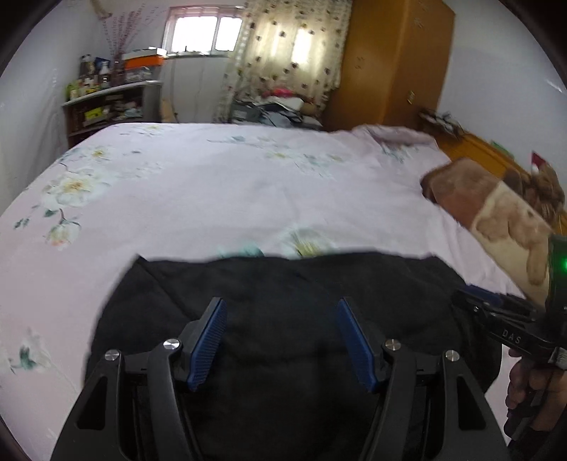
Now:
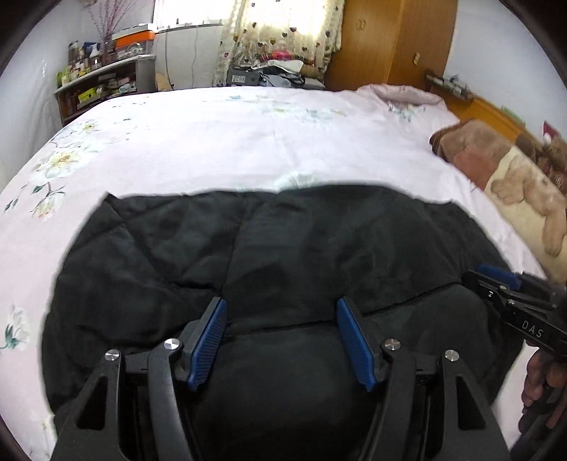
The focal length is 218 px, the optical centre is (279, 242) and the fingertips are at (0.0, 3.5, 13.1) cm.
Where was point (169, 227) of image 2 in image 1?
[197, 288]
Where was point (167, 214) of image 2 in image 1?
[195, 278]
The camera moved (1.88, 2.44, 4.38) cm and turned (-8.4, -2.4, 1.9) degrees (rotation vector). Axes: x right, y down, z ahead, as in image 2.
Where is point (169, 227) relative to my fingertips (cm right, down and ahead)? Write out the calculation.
Same point in image 1: (197, 288)
Lens distortion: too large to triangulate
Depth by eye ~ 15.1 cm
Right of the camera ~ -8.4 cm
Down from the camera ~ -1.2 cm
From the fingertips = (right, down, depth) - fingertips = (-8.4, -1.2, 15.1) - (0.0, 3.5, 13.1) = (-8.4, -4.7, 2.0) cm
Between the fingers? no
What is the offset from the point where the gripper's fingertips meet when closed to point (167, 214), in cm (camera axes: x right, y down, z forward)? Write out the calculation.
Same point in image 1: (195, 278)
Lens distortion: too large to triangulate
Depth by eye ~ 15.7 cm
Right of the camera ~ -8.9 cm
Down from the camera ~ -2.3 cm
From the fingertips = (right, down, depth) - fingertips = (-8.9, -2.3, 15.7) - (0.0, 3.5, 13.1) = (-8.9, -5.8, 2.6) cm
Between the fingers? no
